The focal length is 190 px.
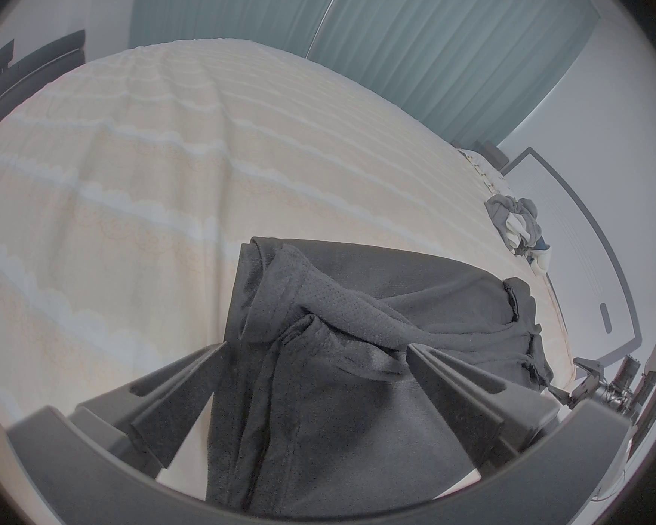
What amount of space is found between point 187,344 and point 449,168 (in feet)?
2.49

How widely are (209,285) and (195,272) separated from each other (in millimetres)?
12

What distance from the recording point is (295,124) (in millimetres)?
217

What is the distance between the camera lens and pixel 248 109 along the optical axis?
0.19m

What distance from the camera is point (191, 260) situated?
3.67 inches

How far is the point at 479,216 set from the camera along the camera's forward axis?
0.43 metres

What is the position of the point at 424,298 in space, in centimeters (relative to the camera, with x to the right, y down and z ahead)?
(8.1, 3.0, 15.3)

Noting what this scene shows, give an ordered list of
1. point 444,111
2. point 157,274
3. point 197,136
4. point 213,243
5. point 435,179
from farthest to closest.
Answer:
point 444,111, point 435,179, point 197,136, point 213,243, point 157,274

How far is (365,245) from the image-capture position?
15.5 centimetres

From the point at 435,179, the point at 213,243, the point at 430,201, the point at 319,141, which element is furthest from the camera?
the point at 435,179

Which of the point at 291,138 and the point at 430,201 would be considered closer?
the point at 291,138

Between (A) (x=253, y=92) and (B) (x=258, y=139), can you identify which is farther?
(A) (x=253, y=92)

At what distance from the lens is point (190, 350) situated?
7.4 centimetres

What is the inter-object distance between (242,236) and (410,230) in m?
0.18

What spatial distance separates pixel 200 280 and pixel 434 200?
1.133 ft

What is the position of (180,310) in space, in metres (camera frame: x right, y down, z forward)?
(-0.073, 0.025, 0.080)

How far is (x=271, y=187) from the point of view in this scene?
146 millimetres

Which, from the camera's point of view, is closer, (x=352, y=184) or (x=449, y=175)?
(x=352, y=184)

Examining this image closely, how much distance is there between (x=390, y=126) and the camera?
456 millimetres

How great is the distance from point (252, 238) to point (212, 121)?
0.492 feet

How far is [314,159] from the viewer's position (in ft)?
0.63

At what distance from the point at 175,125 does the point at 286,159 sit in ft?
0.38

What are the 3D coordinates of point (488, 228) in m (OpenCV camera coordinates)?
(0.426, -0.084, 0.424)
